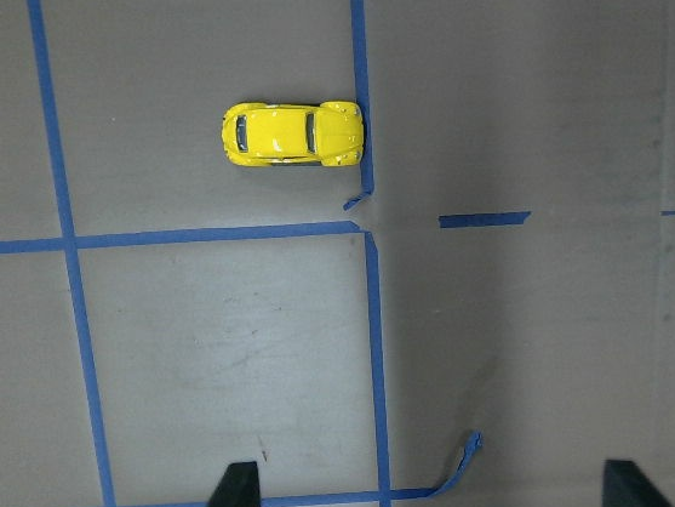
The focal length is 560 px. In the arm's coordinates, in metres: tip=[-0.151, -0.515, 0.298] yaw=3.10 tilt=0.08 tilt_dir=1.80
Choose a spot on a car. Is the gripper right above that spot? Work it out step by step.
Car: at (262, 135)
Going straight down, the gripper lands at: (397, 265)
Error right in the image ≈ -0.098 m
Error up in the image ≈ 0.105 m
Image right, in the arm's axes = (cos(yaw), sin(yaw)) = (cos(3.10), sin(3.10)) = (-0.999, 0.042)
Image up, in the arm's axes = (-sin(yaw), cos(yaw)) = (-0.042, -0.999)
Move = error right * image right + error up * image up = -0.098 * (-0.999, 0.042) + 0.105 * (-0.042, -0.999) = (0.093, -0.109) m
New position = tip + move = (-0.151, -0.515) + (0.093, -0.109) = (-0.058, -0.624) m
Distance to move = sqrt(0.093^2 + (-0.109)^2) = 0.143 m
Lined up (within 0.02 m)? 0.143 >= 0.02, so no
